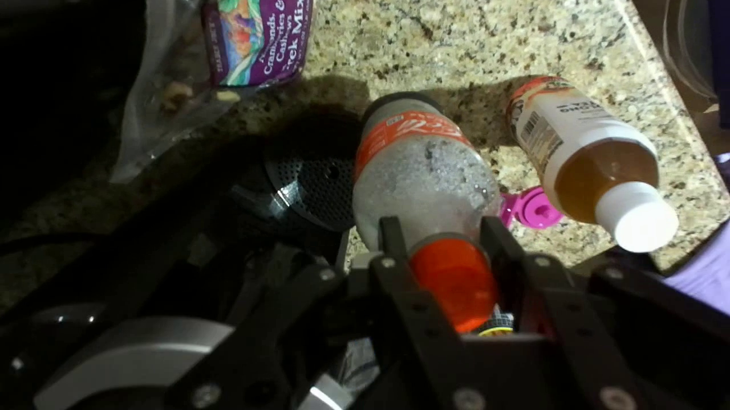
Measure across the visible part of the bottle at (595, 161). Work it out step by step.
True size ≈ 6.3 cm
Opposite edges: (561, 211), (623, 122)
Size in pixels = sqrt((623 - 561)^2 + (211 - 122)^2) = 108 px
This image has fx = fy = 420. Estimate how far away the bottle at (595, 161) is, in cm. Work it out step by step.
Depth = focal length * true size / size in pixels = 420 * 6.3 / 108 = 24.5 cm
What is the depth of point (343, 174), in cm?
40.8
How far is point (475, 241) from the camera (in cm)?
16.1
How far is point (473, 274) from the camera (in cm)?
14.5
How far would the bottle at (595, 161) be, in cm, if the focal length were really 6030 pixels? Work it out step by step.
Depth = focal length * true size / size in pixels = 6030 * 6.3 / 108 = 351.8 cm
